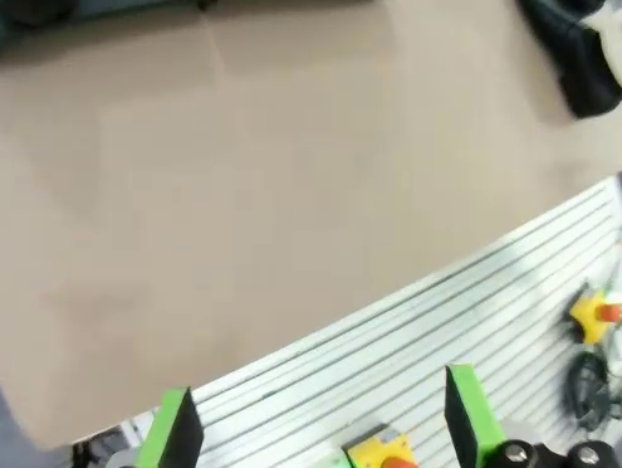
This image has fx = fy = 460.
the spot at pixel x=567, y=252 distance to camera (centimetres):
77.7
the spot at pixel x=265, y=417 depth value (centimetres):
54.1
the spot at pixel x=5, y=467–the spot at pixel x=265, y=417 distance (centimetres):
101.7
the spot at pixel x=272, y=373 depth (centimetres):
55.3
lens-to-spot at pixel x=221, y=321 distance (centimetres):
40.1
